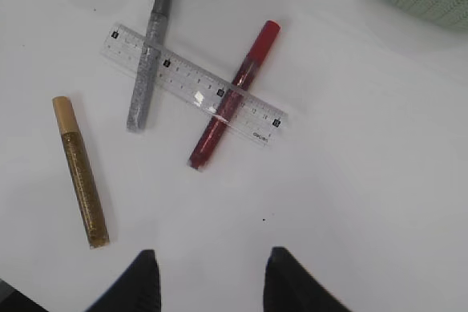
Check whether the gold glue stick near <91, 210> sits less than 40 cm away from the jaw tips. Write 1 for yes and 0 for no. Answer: 1
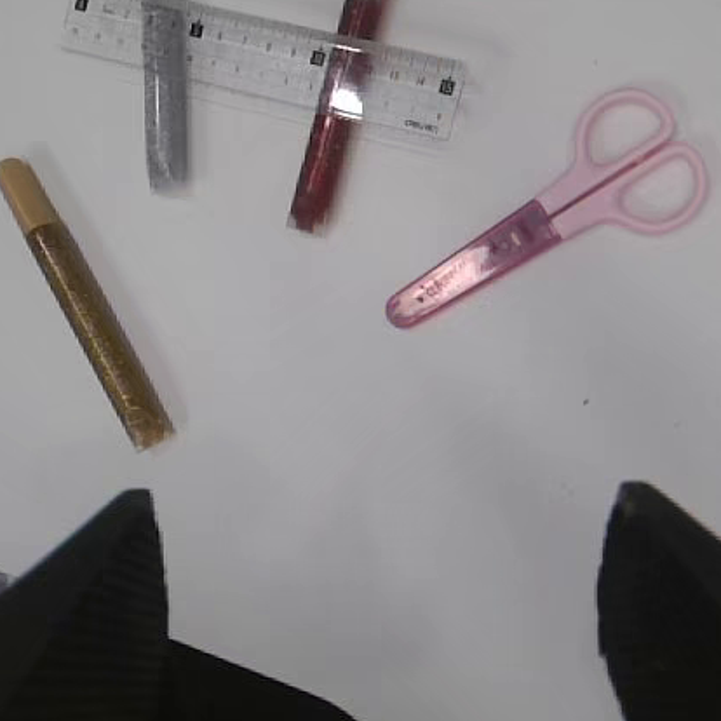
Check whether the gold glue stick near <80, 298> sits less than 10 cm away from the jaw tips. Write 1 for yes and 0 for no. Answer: 0
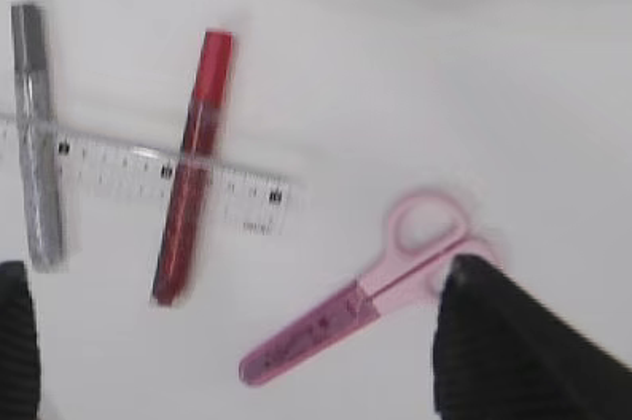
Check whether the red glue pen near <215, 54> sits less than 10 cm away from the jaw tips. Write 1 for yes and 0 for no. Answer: 0
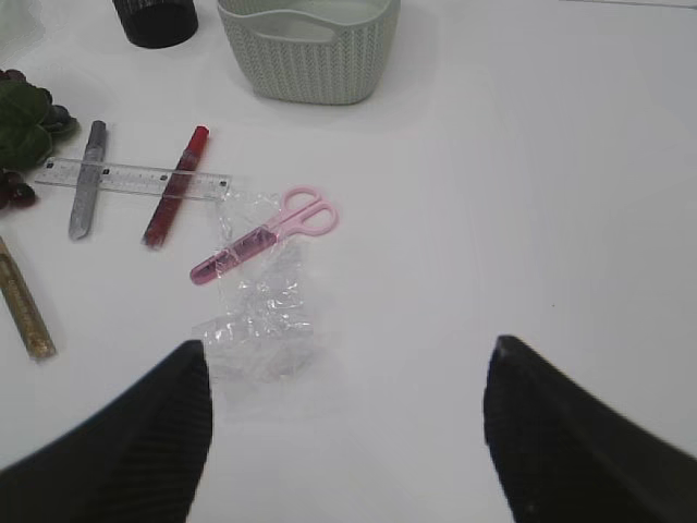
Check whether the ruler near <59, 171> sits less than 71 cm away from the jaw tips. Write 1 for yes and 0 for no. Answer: 1
